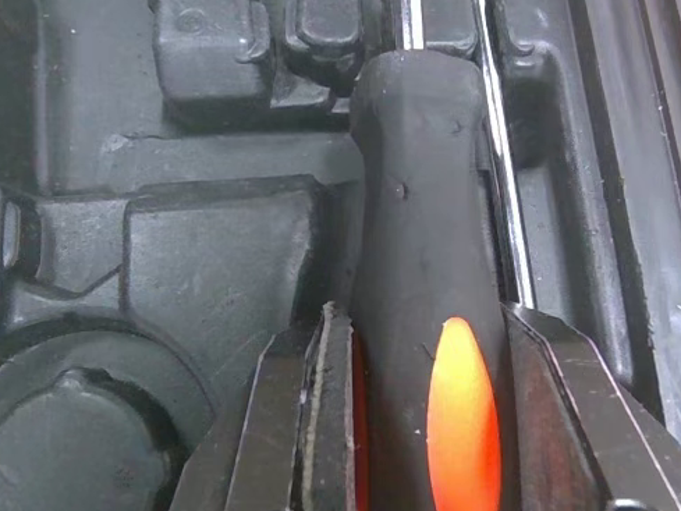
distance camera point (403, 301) It's about 3.2 in away.
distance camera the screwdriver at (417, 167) It's about 3.4 in away.
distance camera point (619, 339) It's about 3.8 in away.
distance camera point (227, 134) It's about 4.9 in away.
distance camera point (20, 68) It's about 4.9 in away.
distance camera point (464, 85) It's about 3.6 in away.
